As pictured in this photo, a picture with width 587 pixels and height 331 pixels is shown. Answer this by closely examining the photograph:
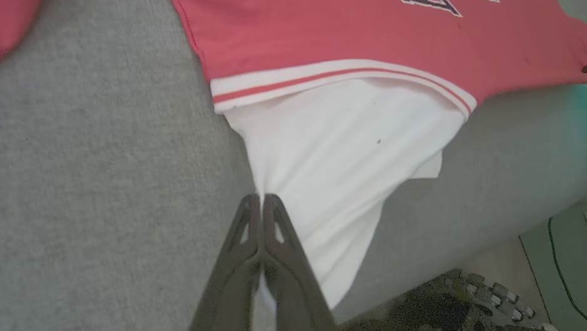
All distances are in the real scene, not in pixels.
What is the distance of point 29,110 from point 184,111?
0.07m

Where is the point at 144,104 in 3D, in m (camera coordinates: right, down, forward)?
(-0.069, -0.029, 0.138)

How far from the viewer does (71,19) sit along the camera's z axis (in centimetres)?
12.9

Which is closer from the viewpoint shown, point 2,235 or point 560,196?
point 2,235

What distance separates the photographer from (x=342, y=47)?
17.7 cm

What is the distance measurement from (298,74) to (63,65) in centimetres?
10.9

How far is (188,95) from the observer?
148mm

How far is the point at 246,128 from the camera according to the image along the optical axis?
0.473 feet

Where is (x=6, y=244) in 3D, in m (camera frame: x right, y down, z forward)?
(-0.112, 0.031, 0.105)

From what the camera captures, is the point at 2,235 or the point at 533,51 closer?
the point at 2,235

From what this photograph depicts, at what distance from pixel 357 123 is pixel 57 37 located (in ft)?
0.46

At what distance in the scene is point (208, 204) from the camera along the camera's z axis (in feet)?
0.48

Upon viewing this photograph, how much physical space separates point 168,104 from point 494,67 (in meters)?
0.23

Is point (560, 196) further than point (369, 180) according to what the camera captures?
Yes

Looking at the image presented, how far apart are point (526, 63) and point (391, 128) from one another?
202 mm

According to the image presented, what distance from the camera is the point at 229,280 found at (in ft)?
0.23

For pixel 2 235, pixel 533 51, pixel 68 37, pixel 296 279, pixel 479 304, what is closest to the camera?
pixel 296 279

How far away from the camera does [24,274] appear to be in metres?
0.11

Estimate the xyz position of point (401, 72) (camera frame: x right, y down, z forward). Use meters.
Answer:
(0.058, -0.050, 0.174)

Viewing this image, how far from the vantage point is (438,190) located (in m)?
0.23

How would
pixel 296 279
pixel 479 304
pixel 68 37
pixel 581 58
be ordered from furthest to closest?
pixel 479 304, pixel 581 58, pixel 68 37, pixel 296 279

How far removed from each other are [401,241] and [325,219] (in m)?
0.11

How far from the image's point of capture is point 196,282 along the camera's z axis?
0.14m
